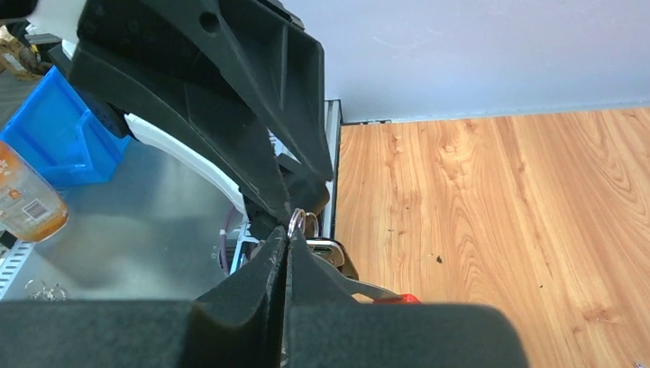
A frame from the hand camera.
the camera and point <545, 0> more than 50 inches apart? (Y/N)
N
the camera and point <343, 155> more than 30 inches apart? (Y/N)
N
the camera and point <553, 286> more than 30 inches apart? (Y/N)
N
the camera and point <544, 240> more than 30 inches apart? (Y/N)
N
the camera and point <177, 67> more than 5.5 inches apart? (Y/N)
Y
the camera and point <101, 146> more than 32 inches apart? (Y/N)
N
